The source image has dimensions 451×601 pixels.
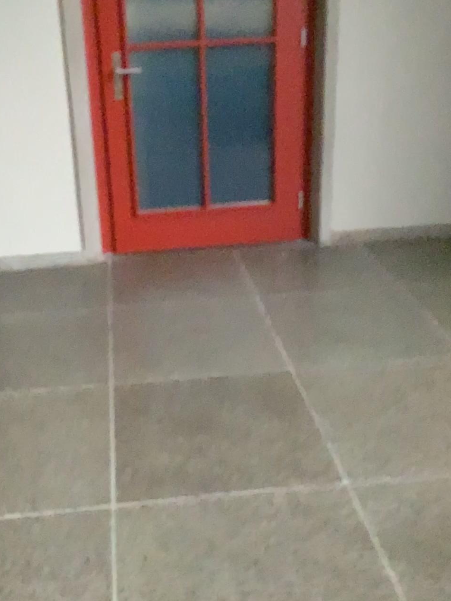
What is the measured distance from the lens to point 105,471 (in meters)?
2.34

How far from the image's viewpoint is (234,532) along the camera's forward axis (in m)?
2.09

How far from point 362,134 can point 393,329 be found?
126cm

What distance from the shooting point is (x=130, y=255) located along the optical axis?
405cm

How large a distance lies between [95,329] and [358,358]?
44.3 inches

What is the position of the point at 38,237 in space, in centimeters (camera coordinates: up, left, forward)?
(33, 99, 388)

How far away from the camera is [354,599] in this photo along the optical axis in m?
1.87

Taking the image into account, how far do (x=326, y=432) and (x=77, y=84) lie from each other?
214cm

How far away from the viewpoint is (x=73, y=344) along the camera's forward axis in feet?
10.3

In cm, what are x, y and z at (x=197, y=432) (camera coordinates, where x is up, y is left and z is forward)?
(-44, 9, 253)

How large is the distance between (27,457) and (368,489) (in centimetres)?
106

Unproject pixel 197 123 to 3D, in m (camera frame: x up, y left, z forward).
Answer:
(0.93, 0.14, 3.84)

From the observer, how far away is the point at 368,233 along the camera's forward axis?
164 inches

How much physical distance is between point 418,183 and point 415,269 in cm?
57

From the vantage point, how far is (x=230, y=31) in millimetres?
3685

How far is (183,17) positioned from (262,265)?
1333mm

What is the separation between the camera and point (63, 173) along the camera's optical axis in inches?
148

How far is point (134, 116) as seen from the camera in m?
3.79
